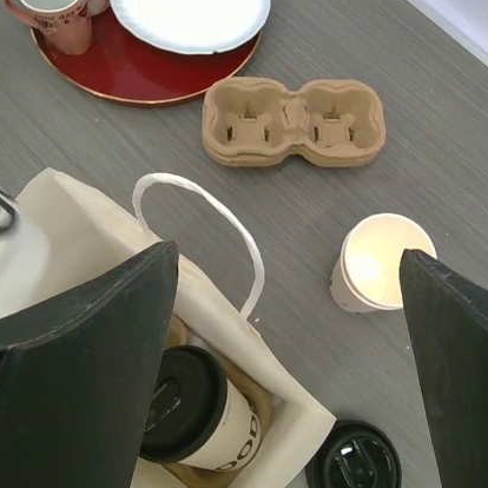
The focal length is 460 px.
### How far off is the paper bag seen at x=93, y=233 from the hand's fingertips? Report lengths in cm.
Close to 22.1 centimetres.

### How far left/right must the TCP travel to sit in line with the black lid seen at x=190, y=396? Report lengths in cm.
7.6 centimetres left, approximately.

